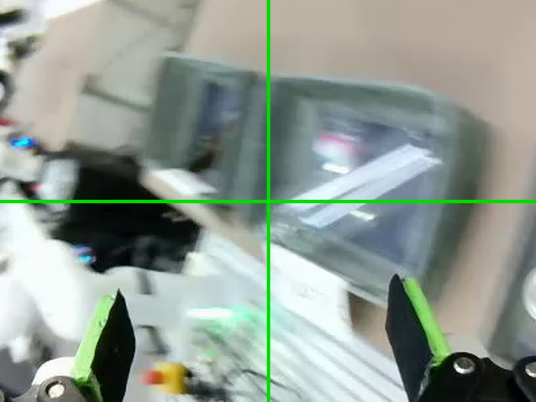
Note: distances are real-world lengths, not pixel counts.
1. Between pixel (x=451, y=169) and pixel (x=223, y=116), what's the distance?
Roughly 51.7 centimeters in a straight line.
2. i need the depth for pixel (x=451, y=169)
The camera is 45.1 centimeters from pixel (x=451, y=169).
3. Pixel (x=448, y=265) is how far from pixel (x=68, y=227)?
Straight line: 174.7 centimeters.
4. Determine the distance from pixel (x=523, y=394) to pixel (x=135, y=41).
Approximately 300.4 centimeters.
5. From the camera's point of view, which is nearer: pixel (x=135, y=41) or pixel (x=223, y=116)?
Going with pixel (x=223, y=116).
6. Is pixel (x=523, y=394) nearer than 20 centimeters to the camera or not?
yes
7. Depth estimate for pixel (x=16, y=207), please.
Roughly 212.2 centimeters from the viewpoint.
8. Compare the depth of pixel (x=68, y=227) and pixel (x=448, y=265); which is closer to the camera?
Pixel (x=448, y=265) is nearer.
